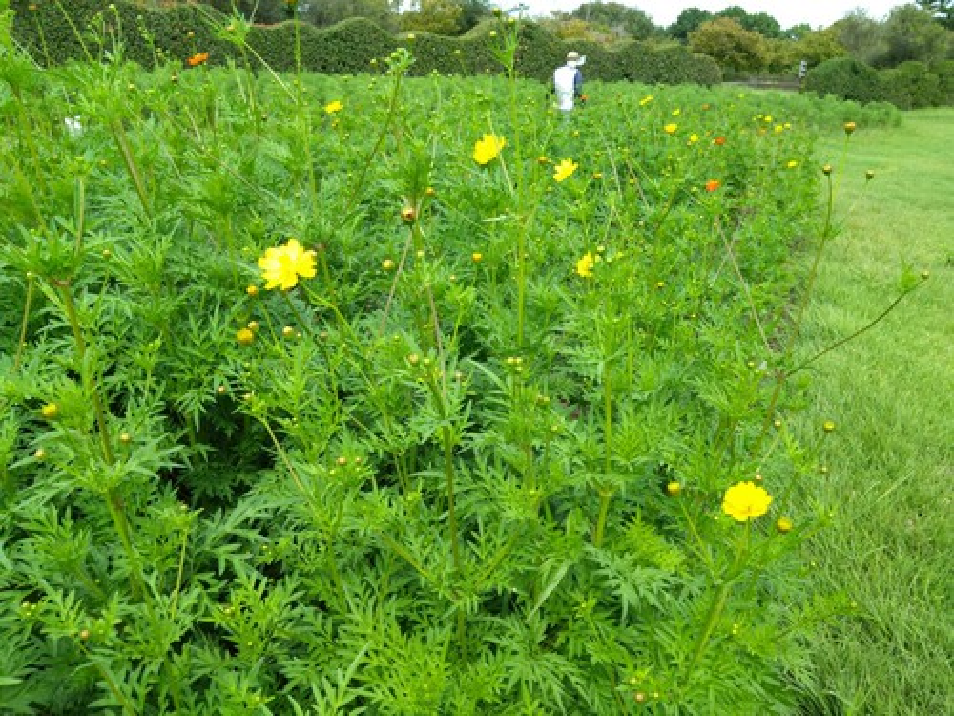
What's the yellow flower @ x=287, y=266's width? 6 cm
